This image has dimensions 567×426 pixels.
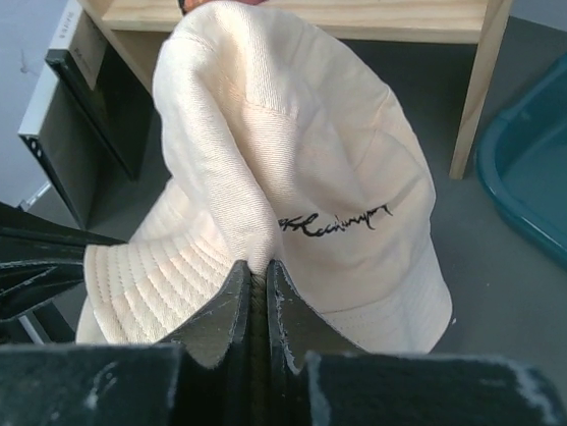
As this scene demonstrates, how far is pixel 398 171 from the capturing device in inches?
8.06

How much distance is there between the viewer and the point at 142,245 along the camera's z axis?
0.657 ft

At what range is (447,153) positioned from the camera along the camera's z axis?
1.606 ft

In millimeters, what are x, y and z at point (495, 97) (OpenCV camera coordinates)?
(266, -145, 506)

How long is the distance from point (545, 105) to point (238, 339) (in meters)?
0.47

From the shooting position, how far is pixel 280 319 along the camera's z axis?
90mm

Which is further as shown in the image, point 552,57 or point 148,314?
point 552,57

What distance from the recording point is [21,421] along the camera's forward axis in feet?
0.10

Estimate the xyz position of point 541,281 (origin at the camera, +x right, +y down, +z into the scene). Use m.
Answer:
(0.258, 0.069, 0.403)

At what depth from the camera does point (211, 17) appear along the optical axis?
0.16m

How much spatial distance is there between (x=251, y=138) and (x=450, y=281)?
34.5 centimetres

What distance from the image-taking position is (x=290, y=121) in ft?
0.50

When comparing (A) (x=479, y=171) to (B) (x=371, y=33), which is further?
(A) (x=479, y=171)

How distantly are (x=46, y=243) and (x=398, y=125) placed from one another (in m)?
0.19

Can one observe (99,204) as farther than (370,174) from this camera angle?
Yes

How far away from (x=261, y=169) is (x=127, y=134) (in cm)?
46.0

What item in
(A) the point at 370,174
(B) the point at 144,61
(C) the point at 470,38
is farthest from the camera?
(B) the point at 144,61

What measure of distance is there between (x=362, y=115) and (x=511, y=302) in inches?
12.18

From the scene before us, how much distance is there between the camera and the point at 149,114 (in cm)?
62.3

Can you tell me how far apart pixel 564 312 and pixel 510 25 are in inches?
15.27

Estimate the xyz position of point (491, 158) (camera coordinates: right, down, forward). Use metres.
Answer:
(0.197, -0.052, 0.383)

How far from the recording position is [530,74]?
1.666 feet

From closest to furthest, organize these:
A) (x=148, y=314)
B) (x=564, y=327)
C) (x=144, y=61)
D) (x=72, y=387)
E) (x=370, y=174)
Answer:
(x=72, y=387)
(x=148, y=314)
(x=370, y=174)
(x=564, y=327)
(x=144, y=61)
